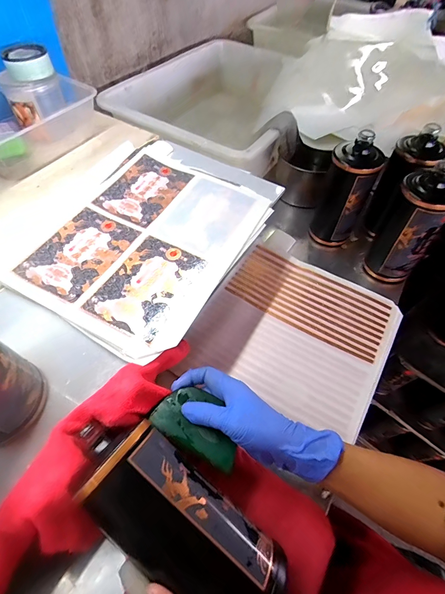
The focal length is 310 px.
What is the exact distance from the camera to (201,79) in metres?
0.856

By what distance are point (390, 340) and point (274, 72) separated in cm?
75.1

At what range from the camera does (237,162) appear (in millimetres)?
531

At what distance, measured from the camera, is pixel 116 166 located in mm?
496

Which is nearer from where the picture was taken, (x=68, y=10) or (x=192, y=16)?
(x=68, y=10)

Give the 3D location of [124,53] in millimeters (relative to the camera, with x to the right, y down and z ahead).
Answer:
(-217, -537, 678)

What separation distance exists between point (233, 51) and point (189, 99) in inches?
6.77

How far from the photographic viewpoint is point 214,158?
545mm

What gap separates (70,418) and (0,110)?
0.534 metres

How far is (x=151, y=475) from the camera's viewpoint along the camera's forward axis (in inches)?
9.31

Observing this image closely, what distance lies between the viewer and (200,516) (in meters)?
0.235

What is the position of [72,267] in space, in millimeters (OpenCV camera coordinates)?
(-186, -36, 381)

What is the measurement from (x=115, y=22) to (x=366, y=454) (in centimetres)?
86.6

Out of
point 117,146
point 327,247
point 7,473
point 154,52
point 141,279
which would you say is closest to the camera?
point 7,473

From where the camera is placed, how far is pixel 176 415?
306 millimetres

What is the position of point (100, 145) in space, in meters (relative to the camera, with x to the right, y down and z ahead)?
(-0.209, -0.258, 0.524)

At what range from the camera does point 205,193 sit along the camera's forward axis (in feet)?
1.530

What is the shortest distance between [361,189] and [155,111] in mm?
574

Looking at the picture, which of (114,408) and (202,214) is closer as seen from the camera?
(114,408)

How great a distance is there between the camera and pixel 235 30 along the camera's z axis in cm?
104.2

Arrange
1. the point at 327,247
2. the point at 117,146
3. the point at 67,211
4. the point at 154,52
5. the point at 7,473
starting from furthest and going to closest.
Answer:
the point at 154,52 → the point at 327,247 → the point at 117,146 → the point at 67,211 → the point at 7,473

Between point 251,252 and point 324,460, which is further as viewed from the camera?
point 251,252

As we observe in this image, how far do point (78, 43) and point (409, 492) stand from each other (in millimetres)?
858
